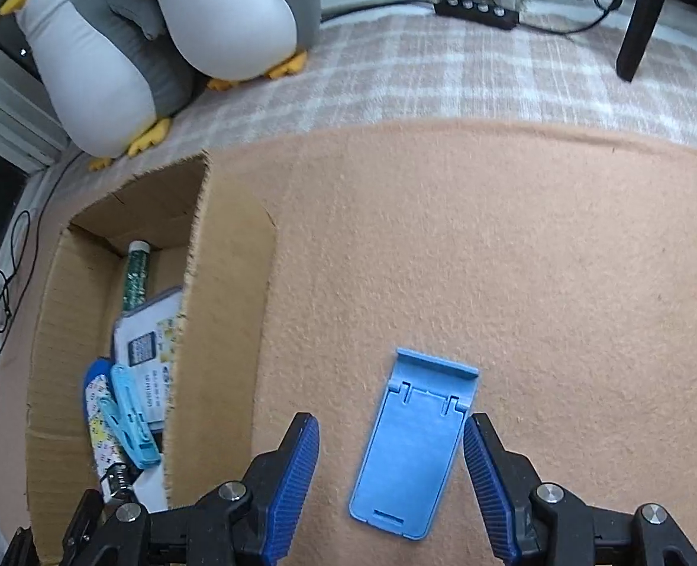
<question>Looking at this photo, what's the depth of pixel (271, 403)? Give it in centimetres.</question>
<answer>17.0 centimetres</answer>
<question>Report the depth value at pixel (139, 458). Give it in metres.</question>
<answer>0.141 metres</answer>
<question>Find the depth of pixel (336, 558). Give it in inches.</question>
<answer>5.2 inches</answer>
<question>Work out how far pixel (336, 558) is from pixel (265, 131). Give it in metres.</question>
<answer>0.270 metres</answer>
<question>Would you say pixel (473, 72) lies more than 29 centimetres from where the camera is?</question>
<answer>nope</answer>
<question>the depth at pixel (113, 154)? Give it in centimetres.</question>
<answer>32.7 centimetres</answer>
